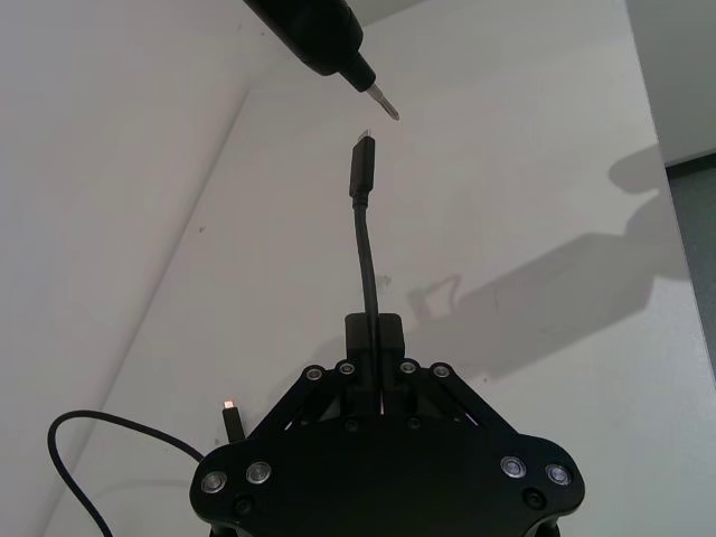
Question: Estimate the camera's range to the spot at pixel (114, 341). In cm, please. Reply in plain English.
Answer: In camera coordinates, the spot at pixel (114, 341) has a depth of 49.8 cm.

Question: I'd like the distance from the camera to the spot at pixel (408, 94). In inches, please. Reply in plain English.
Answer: Relative to the camera, the spot at pixel (408, 94) sits at a depth of 21.9 in.

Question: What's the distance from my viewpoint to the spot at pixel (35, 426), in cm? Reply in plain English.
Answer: The camera is separated from the spot at pixel (35, 426) by 40.0 cm.

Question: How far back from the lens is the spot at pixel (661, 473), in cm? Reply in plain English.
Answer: The range from the camera to the spot at pixel (661, 473) is 21.2 cm.

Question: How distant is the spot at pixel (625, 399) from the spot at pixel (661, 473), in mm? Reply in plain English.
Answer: The Euclidean distance from the spot at pixel (661, 473) to the spot at pixel (625, 399) measures 38 mm.

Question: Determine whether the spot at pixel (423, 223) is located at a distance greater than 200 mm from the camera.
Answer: Yes

